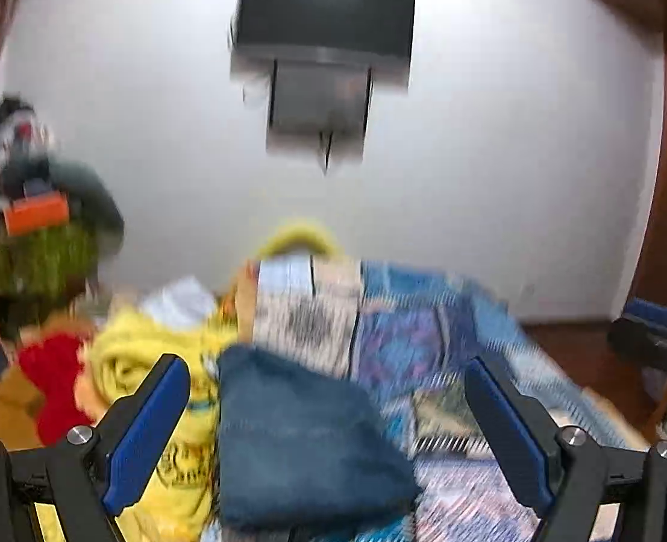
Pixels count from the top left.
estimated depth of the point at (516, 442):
0.08 metres
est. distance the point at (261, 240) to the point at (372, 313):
0.92 metres
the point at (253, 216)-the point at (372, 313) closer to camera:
the point at (372, 313)
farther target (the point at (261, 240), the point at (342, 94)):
the point at (261, 240)
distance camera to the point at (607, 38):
1.38 metres
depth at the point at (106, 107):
1.31 metres
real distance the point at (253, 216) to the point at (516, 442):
1.58 metres
